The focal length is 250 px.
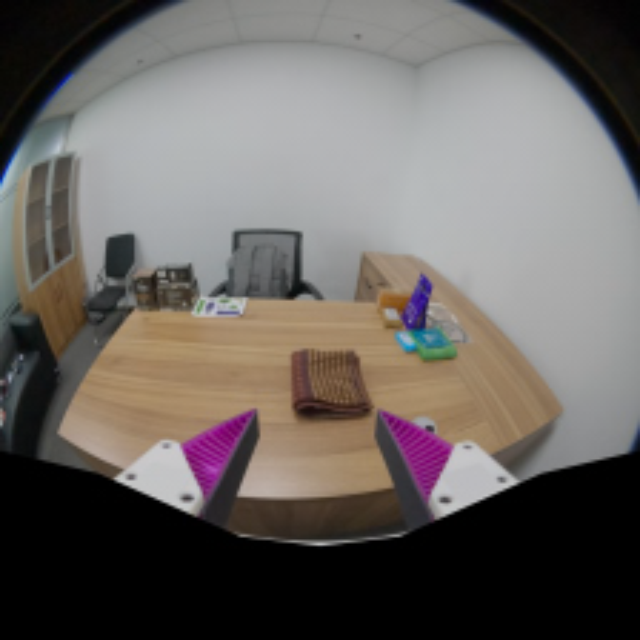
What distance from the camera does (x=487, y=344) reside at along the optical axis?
32.65 inches

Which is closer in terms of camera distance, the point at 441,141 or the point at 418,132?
the point at 441,141

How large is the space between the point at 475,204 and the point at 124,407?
1737 millimetres

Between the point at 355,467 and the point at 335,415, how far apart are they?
0.13 meters

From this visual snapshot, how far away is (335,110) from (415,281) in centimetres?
144.9

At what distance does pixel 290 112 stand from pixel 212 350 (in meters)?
1.77

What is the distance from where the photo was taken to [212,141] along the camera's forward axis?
4.514 feet

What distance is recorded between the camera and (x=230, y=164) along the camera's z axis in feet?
4.94

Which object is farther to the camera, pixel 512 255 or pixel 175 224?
pixel 175 224

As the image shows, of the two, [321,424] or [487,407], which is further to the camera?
[487,407]

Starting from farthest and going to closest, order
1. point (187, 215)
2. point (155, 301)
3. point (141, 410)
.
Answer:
point (187, 215), point (155, 301), point (141, 410)

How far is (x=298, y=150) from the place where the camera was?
1.54 m

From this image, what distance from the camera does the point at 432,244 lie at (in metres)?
1.57

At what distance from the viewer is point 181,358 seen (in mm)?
615

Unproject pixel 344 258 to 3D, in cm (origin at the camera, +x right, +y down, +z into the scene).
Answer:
(19.8, -50.4, 203.7)

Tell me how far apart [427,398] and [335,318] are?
1.395 feet

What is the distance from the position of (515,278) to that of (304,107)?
5.906 ft

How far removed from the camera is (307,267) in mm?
2027

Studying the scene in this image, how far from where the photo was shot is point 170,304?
31.00 inches

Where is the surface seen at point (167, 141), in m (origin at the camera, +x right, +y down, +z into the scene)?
(-1.205, -1.397, 1.269)

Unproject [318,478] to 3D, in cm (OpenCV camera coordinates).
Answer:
(-0.3, 29.4, 39.4)

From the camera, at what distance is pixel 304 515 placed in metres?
0.44

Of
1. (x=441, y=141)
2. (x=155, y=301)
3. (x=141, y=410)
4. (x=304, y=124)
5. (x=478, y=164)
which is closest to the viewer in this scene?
(x=141, y=410)
